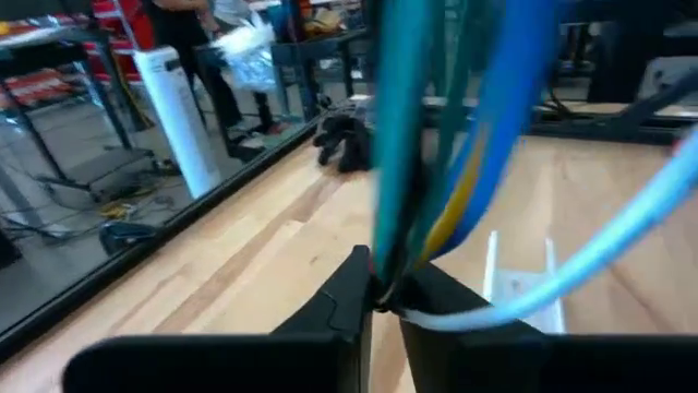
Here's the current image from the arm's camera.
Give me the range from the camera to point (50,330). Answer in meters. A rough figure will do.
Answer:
0.36 meters
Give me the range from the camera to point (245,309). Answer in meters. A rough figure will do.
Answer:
0.36 meters
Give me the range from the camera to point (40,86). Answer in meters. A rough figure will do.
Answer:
3.87 meters
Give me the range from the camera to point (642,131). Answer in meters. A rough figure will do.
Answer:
0.55 meters
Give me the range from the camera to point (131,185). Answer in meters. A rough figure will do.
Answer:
2.65 meters
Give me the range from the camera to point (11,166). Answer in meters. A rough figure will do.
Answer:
2.83 meters
